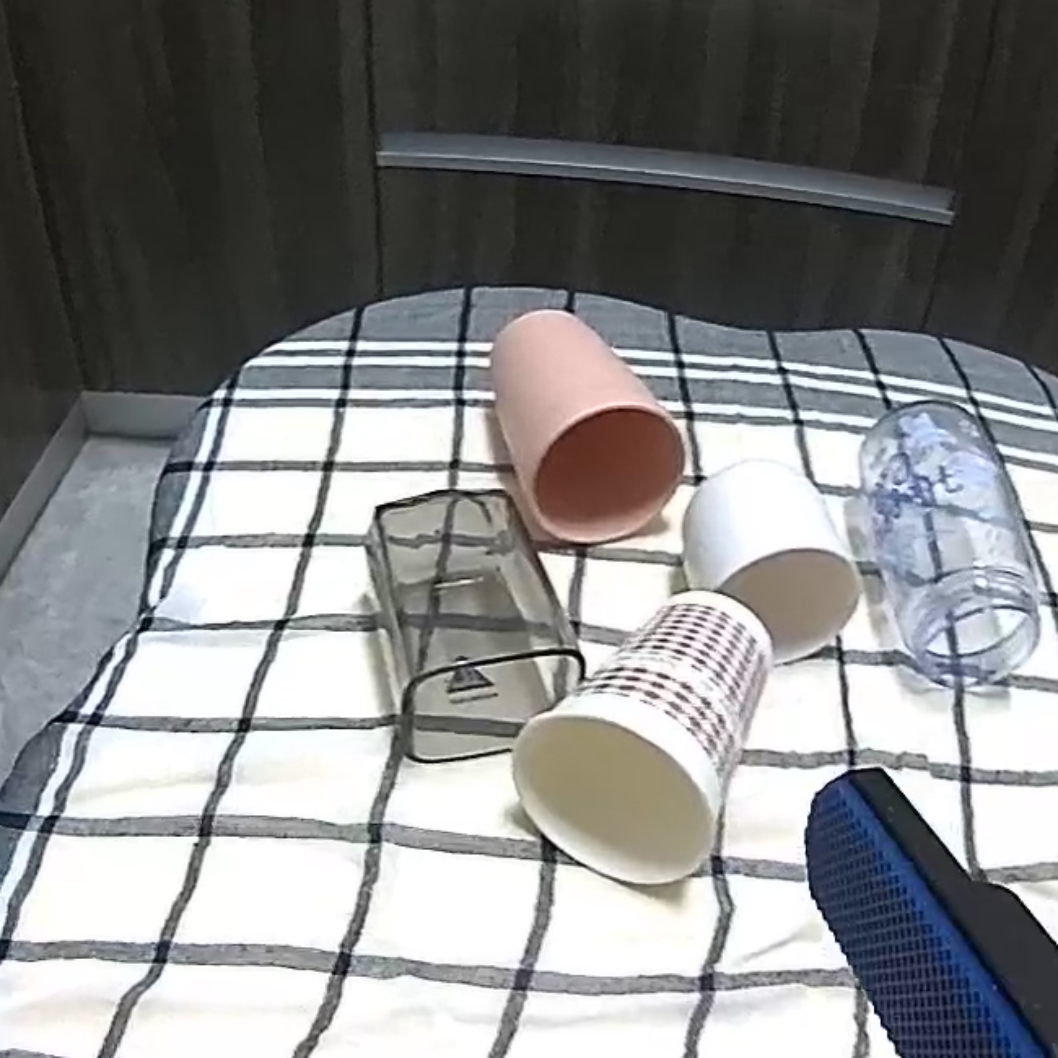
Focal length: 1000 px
(1) To make the smoky square tumbler's bounding box enclose the dotted paper cup at column 643, row 743 as well, do you extend it on the right or left side?
Solution: right
(2) Going to the smoky square tumbler after the dotted paper cup at column 643, row 743, would the gripper head right or left?
Solution: left
(3) If the hand sits mid-frame, which side of it, left or right, has less room to spare because of the white cup at column 773, row 555?
Solution: right
(4) If a pan meant to centre the white cup at column 773, row 555 went the wrong way, which edge of the view would the white cup at column 773, row 555 drift toward, left or right?
Solution: right
